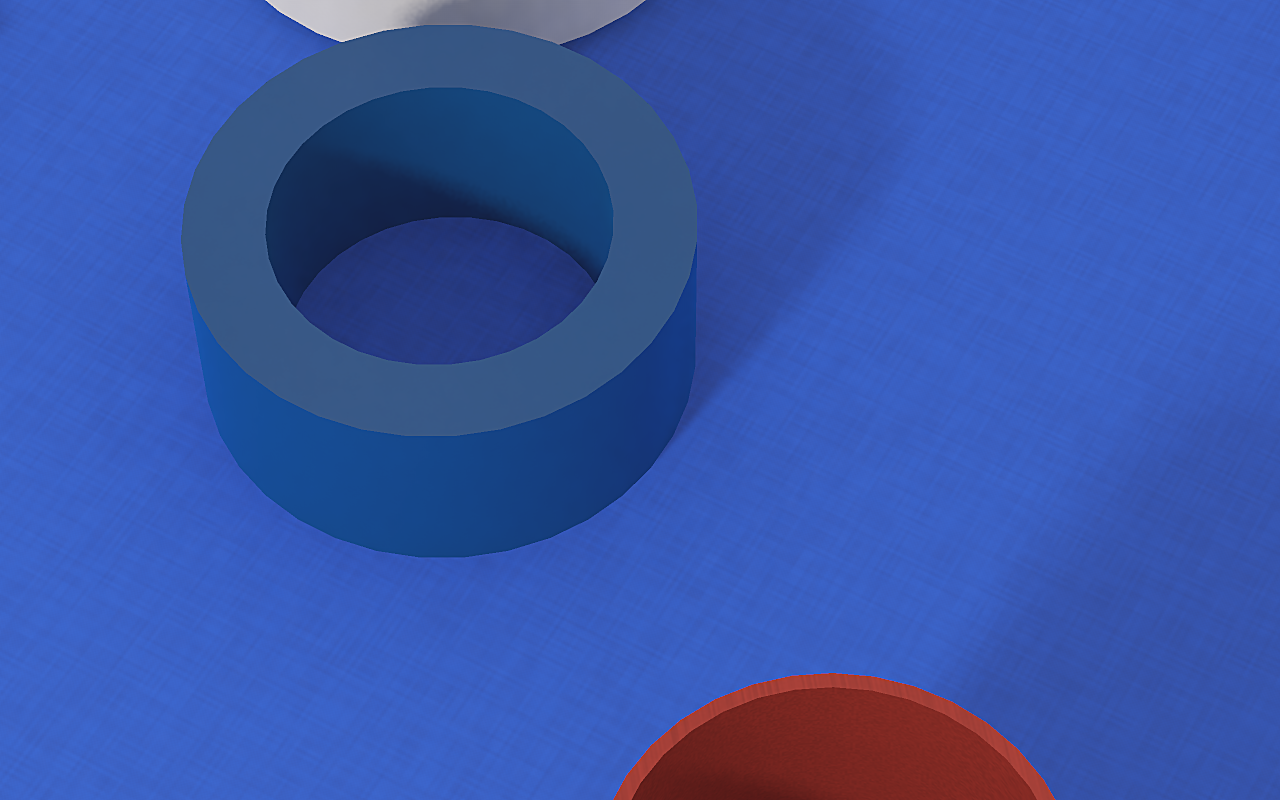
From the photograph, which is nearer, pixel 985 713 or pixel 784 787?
pixel 784 787

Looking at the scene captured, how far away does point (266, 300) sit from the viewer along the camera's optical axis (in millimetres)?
785

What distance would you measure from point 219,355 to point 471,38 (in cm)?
9.9

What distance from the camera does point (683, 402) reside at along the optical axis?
823mm

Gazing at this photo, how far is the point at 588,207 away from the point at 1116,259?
12.5 centimetres

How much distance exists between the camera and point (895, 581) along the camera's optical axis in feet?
2.63

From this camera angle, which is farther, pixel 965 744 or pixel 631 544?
pixel 631 544

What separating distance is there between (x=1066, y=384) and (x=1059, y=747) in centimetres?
9.4

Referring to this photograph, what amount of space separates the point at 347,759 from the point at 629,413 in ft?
0.31

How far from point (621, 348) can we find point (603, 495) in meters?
0.04

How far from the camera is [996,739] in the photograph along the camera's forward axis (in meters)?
0.66

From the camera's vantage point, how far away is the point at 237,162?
2.644 feet

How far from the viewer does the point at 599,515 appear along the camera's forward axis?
810 millimetres

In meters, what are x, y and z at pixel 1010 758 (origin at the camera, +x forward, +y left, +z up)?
(0.661, -0.067, -0.065)

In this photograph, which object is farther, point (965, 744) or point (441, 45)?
point (441, 45)

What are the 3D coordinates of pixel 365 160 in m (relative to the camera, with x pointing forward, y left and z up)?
(0.831, 0.062, 0.055)

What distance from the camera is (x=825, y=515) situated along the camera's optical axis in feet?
2.66

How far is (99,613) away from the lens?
2.613 ft

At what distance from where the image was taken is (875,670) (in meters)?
0.79

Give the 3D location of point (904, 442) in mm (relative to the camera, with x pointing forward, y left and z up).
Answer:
(821, -59, -10)

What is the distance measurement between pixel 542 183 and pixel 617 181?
1.49 inches
